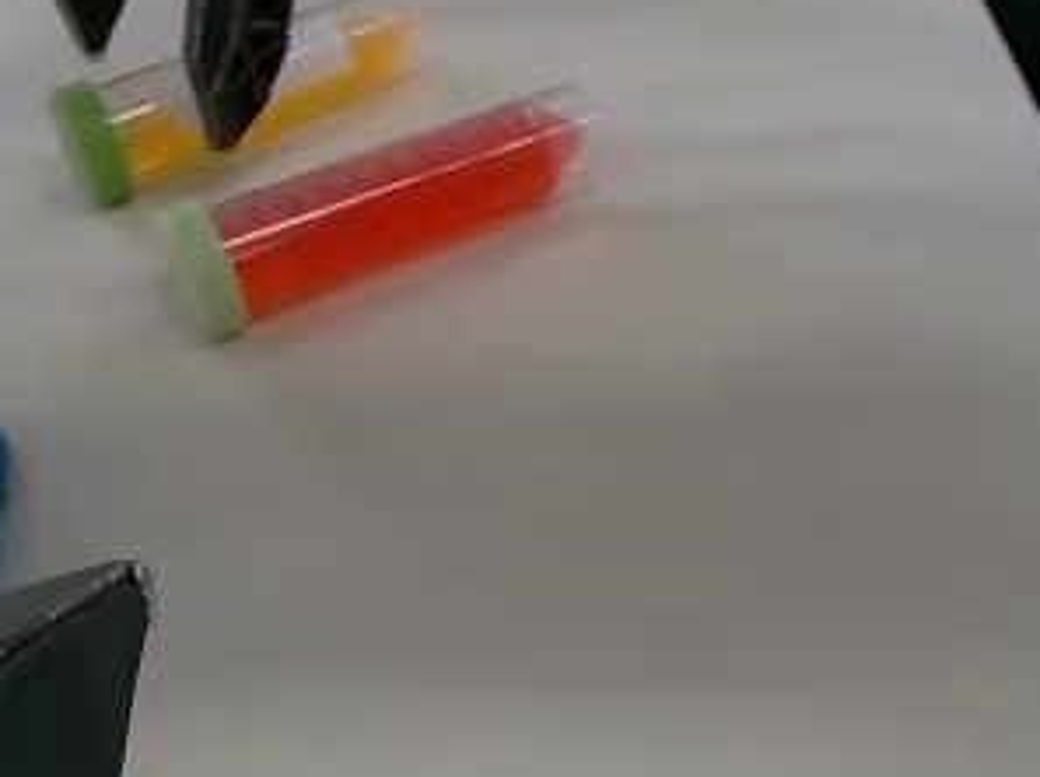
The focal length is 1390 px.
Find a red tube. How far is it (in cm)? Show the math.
Pixel: (260, 257)
Edges: (179, 279), (584, 153)
Span in pixels = √((584 - 179)² + (279 - 153)²) = 424 px
True span ≈ 11.0 cm
Depth = focal length × true span / span in pixels = 1390 × 11.0 / 424 = 36.1 cm
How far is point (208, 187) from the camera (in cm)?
39.7
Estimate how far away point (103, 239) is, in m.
0.390
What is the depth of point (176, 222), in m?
0.333
